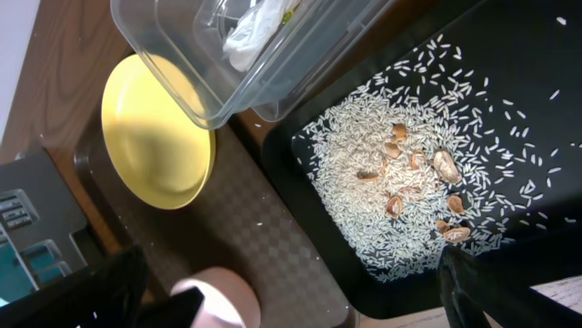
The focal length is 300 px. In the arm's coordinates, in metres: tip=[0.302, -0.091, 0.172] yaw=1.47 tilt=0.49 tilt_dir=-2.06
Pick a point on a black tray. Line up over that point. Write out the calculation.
Black tray: pixel (497, 24)
Spot straight below the gripper: (382, 157)
Error right in the image ~ 0.067 m
Error up in the image ~ 0.099 m
Image right, in the arm's axes = (cos(yaw), sin(yaw)) = (cos(1.47), sin(1.47)) = (0.101, 0.995)
Image up, in the arm's axes = (-sin(yaw), cos(yaw)) = (-0.995, 0.101)
Move = error right * image right + error up * image up = 0.067 * (0.101, 0.995) + 0.099 * (-0.995, 0.101) = (-0.092, 0.077) m
Goal = tip + move = (0.302, -0.091) + (-0.092, 0.077) = (0.210, -0.014) m
Length of the move = sqrt((-0.092)**2 + 0.077**2) = 0.120 m
Lined up before the move (within 0.02 m)? 0.120 >= 0.02, so no
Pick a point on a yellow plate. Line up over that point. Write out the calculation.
Yellow plate: pixel (160, 148)
Spot straight below the gripper: (382, 157)
Error right in the image ~ -0.270 m
Error up in the image ~ -0.019 m, after correcting for the viewing angle (in raw pixels, the point is above the landing spot)
Image right, in the arm's axes = (cos(yaw), sin(yaw)) = (cos(1.47), sin(1.47)) = (0.101, 0.995)
Image up, in the arm's axes = (-sin(yaw), cos(yaw)) = (-0.995, 0.101)
Move = error right * image right + error up * image up = -0.270 * (0.101, 0.995) + (-0.019) * (-0.995, 0.101) = (-0.008, -0.271) m
Goal = tip + move = (0.302, -0.091) + (-0.008, -0.271) = (0.294, -0.362) m
Length of the move = sqrt((-0.008)**2 + (-0.271)**2) = 0.271 m
Lined up before the move (within 0.02 m)? 0.271 >= 0.02, so no
